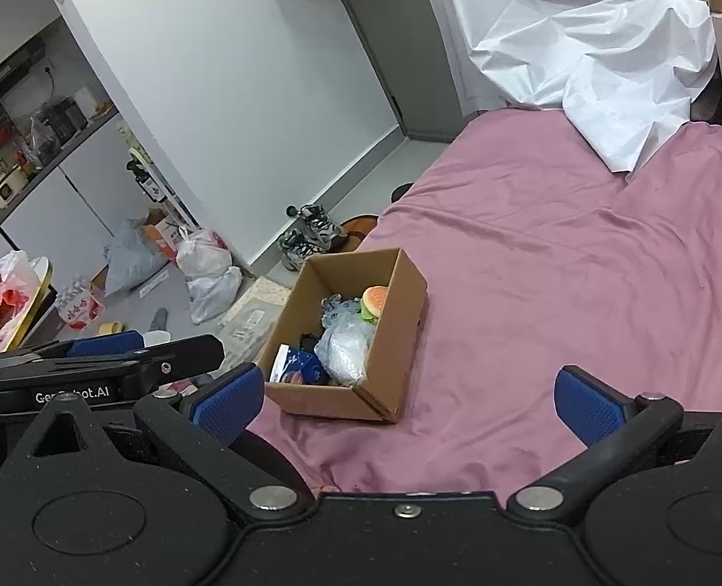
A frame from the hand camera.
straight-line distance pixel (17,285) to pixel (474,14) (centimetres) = 106.7
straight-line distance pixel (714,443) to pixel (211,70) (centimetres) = 164.8
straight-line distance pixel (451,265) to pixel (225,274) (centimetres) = 120.4
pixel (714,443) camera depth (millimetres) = 59
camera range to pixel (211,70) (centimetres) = 138.1
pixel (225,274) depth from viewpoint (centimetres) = 166.7
